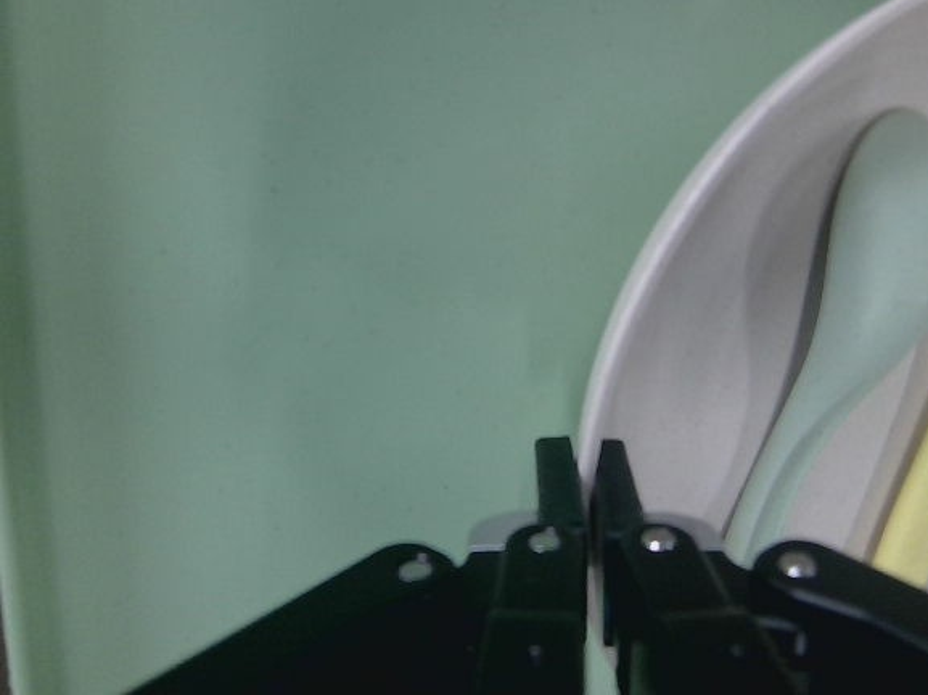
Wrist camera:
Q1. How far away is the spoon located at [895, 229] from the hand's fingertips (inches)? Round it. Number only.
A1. 4

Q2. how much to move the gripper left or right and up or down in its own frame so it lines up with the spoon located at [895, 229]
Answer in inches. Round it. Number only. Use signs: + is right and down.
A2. 3, -2

